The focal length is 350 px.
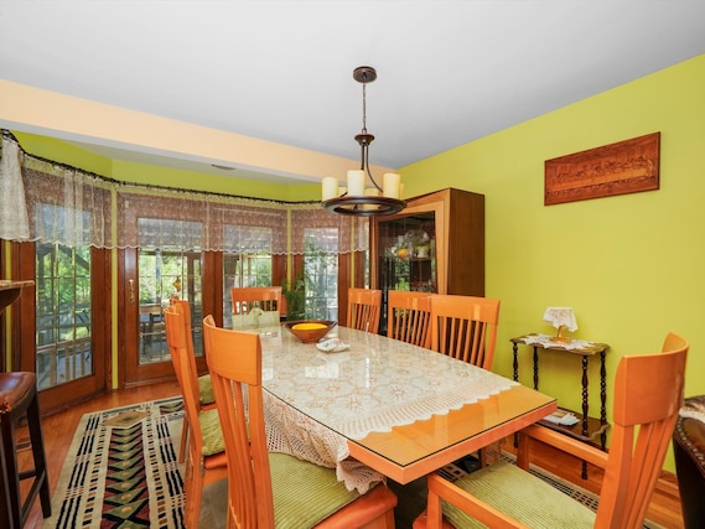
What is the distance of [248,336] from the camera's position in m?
0.84

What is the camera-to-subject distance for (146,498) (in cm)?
186

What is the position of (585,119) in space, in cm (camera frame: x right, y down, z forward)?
(155, -96, 222)

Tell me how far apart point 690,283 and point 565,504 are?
1.55 m

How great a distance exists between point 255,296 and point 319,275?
1498mm

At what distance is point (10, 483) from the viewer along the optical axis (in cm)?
135

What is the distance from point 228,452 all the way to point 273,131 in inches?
95.5

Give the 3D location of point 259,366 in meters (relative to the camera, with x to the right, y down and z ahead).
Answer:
(-0.22, 0.24, 0.84)

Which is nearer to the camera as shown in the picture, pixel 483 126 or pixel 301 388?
pixel 301 388

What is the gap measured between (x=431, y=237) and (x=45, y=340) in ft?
11.0

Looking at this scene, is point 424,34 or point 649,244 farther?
point 649,244

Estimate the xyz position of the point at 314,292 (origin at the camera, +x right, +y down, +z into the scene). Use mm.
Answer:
(-488, 370, 4504)

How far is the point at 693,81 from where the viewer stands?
177cm

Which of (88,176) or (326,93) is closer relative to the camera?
(326,93)

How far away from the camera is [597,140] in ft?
7.11

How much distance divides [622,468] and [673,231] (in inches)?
72.5

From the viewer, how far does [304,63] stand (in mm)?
1874

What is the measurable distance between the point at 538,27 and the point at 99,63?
2.23 m

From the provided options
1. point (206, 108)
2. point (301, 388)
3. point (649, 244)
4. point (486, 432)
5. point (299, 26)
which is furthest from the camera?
point (206, 108)

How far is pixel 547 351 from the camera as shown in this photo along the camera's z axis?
96.1 inches

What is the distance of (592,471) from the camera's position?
1992 millimetres

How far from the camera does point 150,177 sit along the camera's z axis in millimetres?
3786

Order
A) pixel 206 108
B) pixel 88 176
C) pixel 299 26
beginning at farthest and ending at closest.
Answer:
pixel 88 176, pixel 206 108, pixel 299 26
